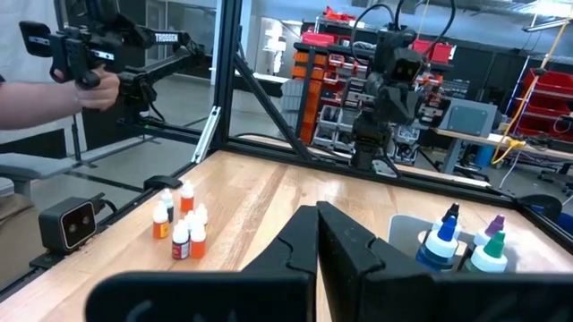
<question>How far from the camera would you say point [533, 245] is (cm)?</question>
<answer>I'd say 51.8 centimeters.</answer>
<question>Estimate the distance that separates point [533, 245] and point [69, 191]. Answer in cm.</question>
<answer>Close to 233.9 centimeters.</answer>
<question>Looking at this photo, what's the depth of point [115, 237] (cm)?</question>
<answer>Roughly 36.6 centimeters from the viewpoint.</answer>
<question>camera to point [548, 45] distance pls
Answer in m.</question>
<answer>Around 3.718 meters.</answer>
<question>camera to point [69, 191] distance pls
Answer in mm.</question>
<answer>About 1902 millimeters from the camera.</answer>
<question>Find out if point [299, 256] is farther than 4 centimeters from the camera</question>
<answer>yes</answer>
